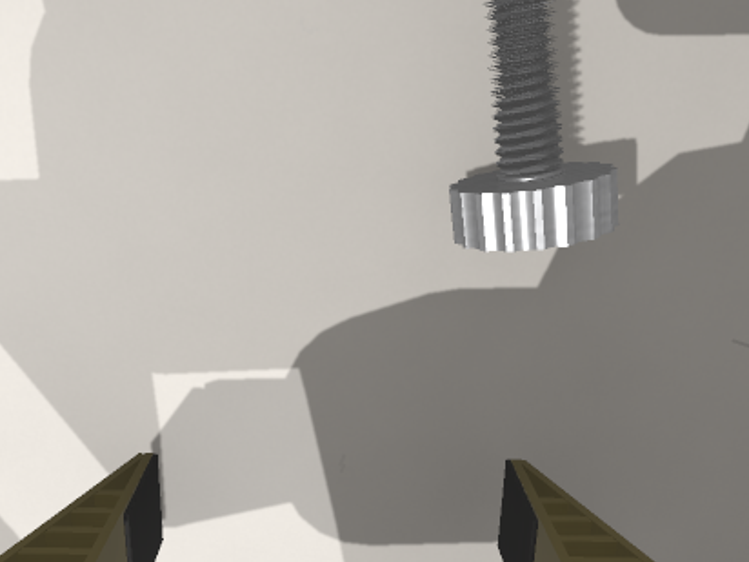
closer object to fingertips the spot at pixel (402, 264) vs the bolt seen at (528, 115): The spot at pixel (402, 264).
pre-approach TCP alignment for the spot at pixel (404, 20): 1 cm right and 8 cm up.
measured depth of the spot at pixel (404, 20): 12 cm.
